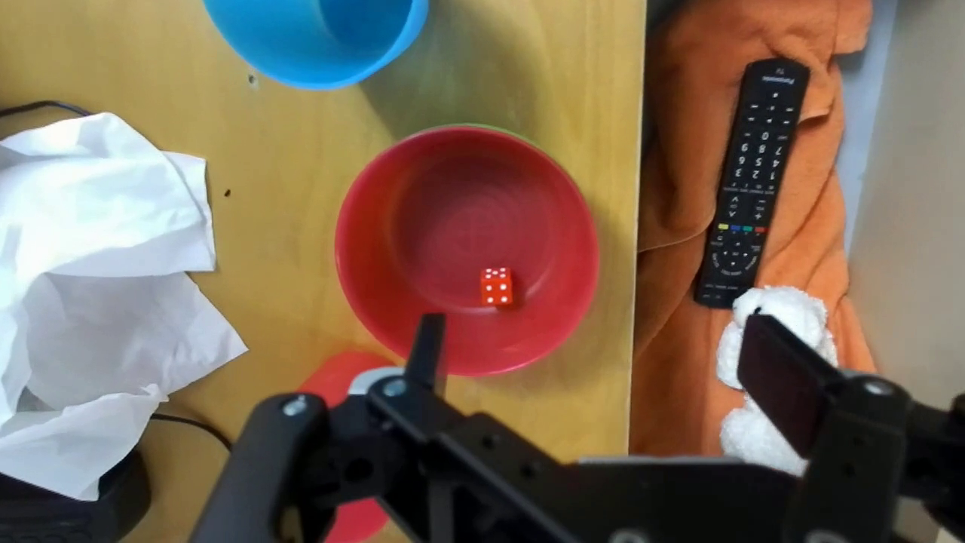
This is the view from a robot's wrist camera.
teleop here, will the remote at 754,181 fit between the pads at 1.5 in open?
No.
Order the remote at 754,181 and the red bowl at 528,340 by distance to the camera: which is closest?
red bowl
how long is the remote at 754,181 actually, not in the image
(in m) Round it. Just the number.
0.21
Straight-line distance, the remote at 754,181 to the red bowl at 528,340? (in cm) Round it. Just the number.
30
